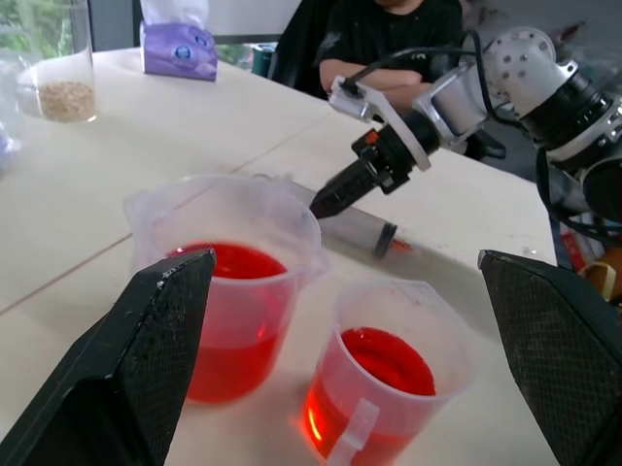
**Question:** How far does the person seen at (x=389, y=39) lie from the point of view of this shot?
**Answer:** 106.9 centimeters.

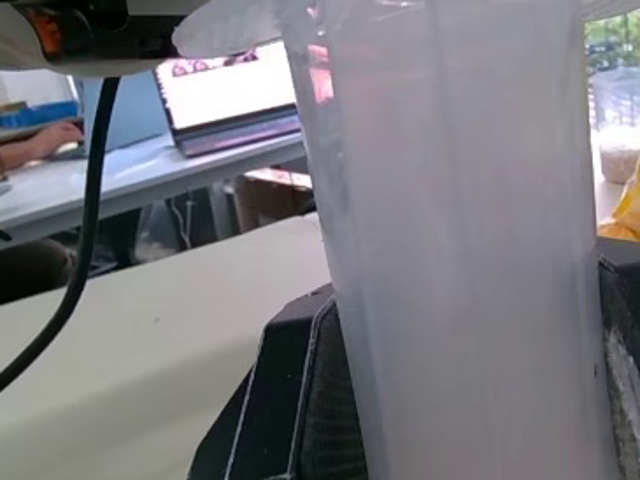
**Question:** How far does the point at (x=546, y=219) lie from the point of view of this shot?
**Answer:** 7.5 centimeters.

